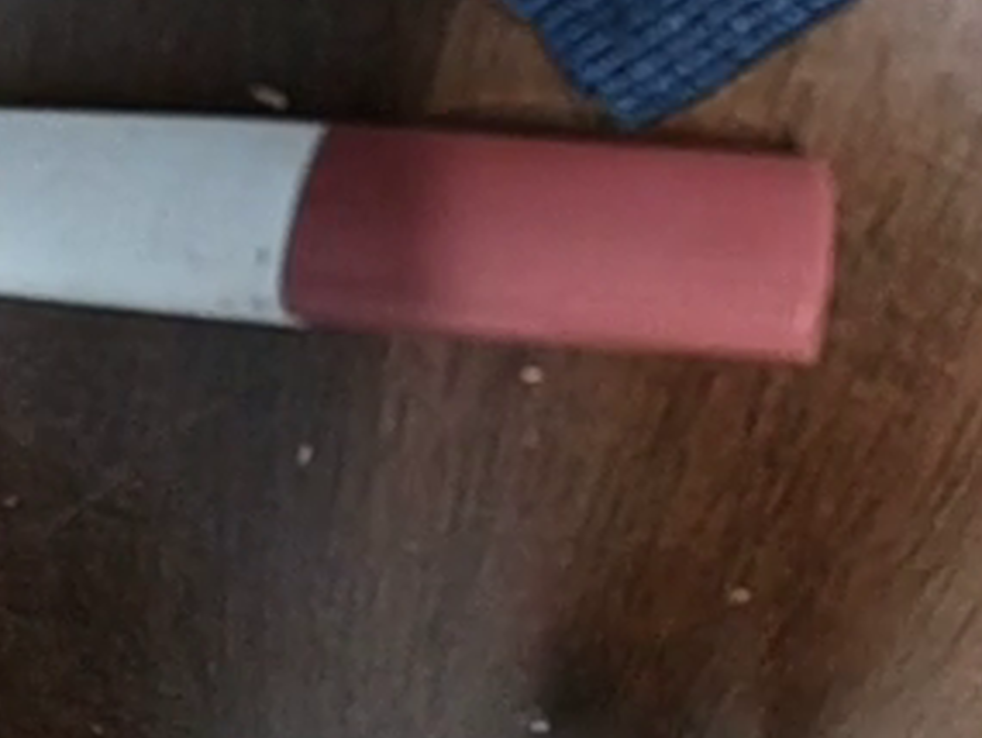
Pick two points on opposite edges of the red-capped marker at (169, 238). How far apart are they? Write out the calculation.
Real span: about 1.2 cm
Edge pixels: (164, 315), (179, 115)
Apparent span = sqrt((179 - 164)^2 + (315 - 115)^2) = 201 px
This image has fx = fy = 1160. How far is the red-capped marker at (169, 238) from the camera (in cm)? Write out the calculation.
Distance from the camera = focal length * real span / apparent span = 1160 * 1.2 / 201 = 6.9 cm
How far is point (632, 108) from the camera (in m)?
0.066
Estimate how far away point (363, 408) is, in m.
0.082
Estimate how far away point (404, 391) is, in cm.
8.1
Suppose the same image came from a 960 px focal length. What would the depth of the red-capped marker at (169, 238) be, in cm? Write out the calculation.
Distance from the camera = focal length * real span / apparent span = 960 * 1.2 / 201 = 5.7 cm
